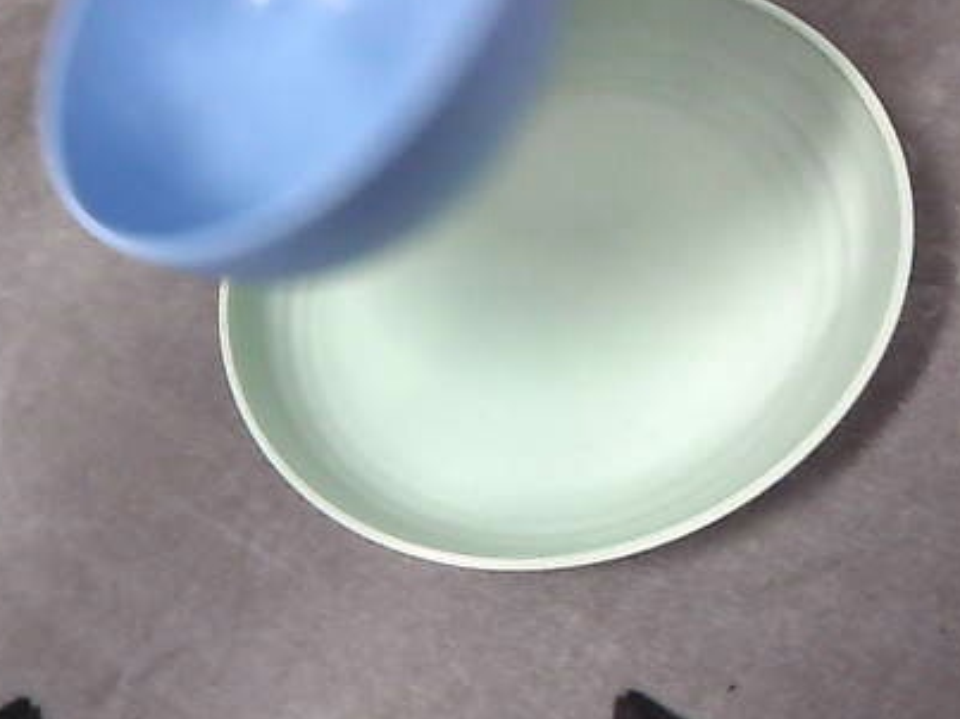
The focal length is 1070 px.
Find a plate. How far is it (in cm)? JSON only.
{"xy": [594, 310], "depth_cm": 32.8}
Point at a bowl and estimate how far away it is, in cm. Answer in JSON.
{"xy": [296, 84], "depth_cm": 30.9}
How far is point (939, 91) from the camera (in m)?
0.317
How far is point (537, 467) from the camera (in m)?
0.316
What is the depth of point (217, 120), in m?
0.308
